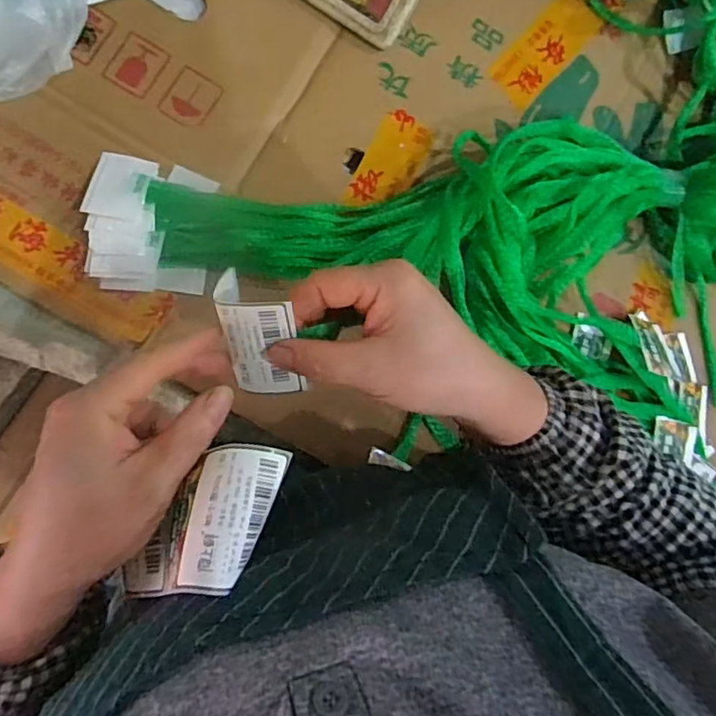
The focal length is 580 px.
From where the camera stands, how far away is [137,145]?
0.454 metres

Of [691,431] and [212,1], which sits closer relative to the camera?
[212,1]

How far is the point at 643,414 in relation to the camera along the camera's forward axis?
521 millimetres

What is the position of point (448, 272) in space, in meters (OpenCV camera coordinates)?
(0.069, -0.068, 0.444)

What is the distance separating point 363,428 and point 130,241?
9.50 inches

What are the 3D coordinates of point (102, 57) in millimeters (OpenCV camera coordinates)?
(-209, -247, 443)

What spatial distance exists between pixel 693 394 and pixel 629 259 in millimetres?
135

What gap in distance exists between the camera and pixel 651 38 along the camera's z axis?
1.759ft

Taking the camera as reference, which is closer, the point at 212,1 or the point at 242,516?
the point at 242,516

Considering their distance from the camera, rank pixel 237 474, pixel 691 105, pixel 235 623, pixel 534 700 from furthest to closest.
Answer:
pixel 691 105, pixel 237 474, pixel 235 623, pixel 534 700

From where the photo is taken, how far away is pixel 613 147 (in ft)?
1.654

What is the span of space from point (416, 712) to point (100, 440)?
164 mm

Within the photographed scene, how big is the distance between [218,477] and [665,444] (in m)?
0.419

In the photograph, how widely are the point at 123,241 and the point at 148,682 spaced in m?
0.316

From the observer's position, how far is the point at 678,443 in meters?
0.521

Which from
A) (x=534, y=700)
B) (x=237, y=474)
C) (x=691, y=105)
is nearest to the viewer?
(x=534, y=700)

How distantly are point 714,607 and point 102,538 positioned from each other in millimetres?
294

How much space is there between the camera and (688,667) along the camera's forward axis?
0.755 ft

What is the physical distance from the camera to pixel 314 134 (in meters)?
0.486

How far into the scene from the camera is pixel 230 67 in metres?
0.465

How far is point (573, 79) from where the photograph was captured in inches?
20.57

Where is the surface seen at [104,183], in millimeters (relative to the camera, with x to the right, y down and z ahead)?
(-199, -138, 433)

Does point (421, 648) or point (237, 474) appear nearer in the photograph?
point (421, 648)
